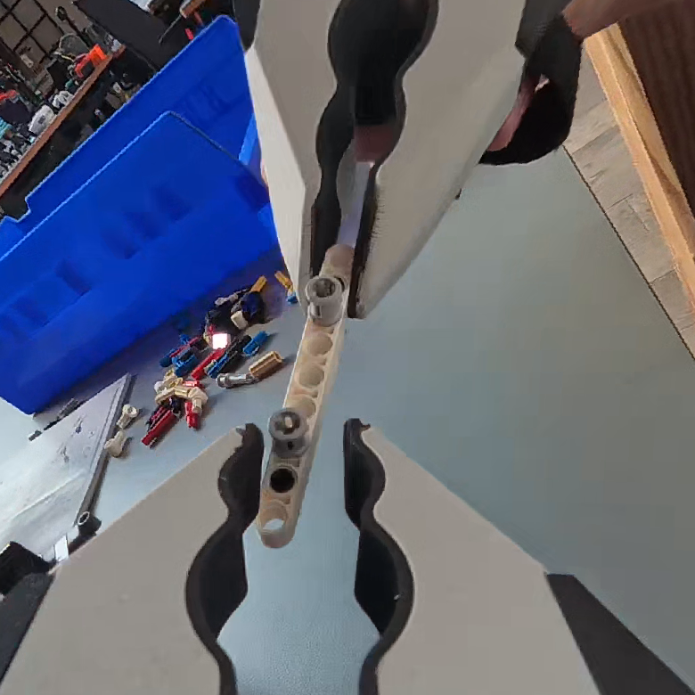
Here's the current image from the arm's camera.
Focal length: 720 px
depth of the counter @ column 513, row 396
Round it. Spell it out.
twenty-five centimetres

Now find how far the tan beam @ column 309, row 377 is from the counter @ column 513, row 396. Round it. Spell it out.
eleven centimetres

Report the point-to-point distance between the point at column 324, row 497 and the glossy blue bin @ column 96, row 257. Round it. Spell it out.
thirty centimetres

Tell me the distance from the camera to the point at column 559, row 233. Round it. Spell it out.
thirty centimetres

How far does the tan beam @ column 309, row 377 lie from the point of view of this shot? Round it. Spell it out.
fifteen centimetres

